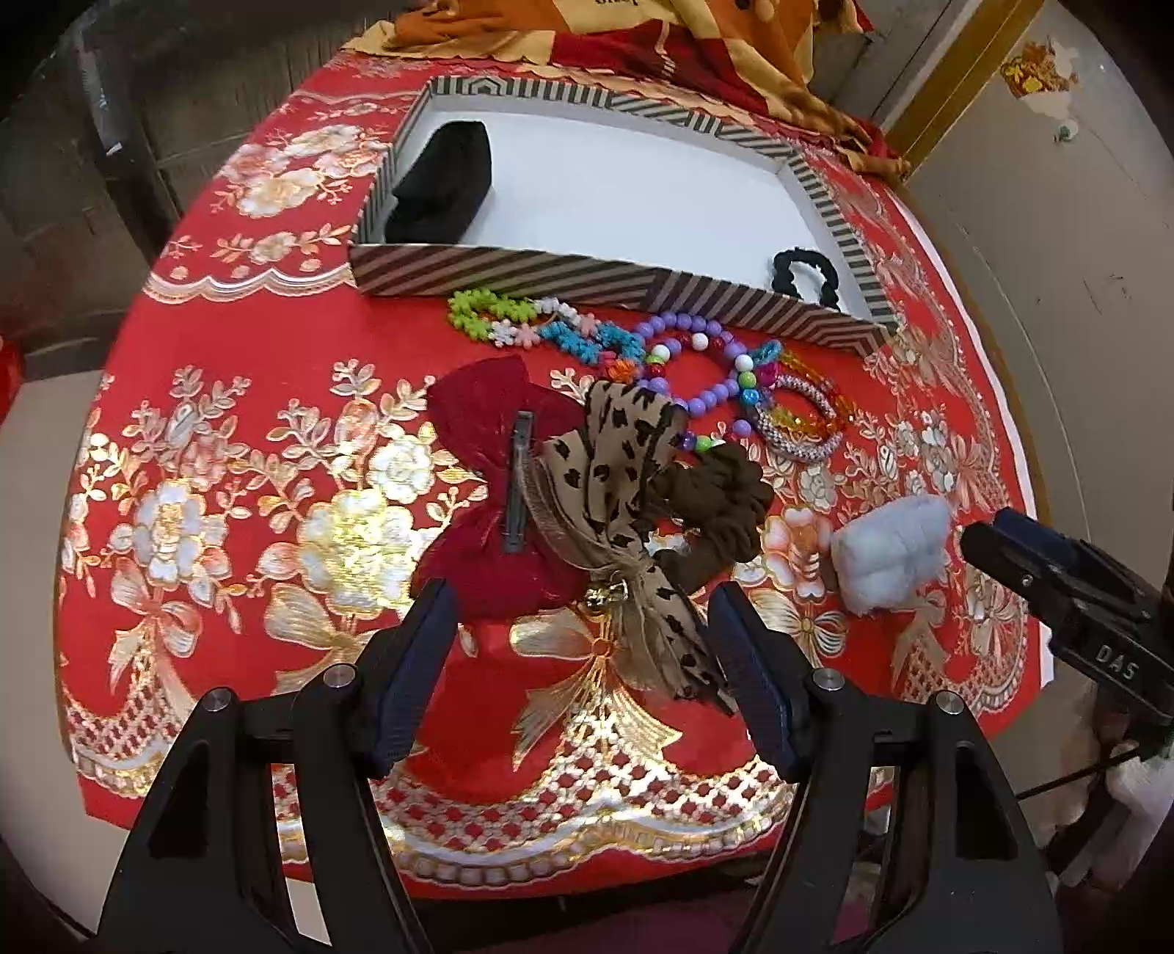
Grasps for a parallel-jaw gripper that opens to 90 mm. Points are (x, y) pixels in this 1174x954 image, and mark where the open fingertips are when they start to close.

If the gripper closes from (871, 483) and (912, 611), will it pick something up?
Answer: Yes

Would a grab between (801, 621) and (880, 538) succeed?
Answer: No

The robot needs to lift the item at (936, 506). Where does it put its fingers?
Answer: [[862, 493], [899, 614]]

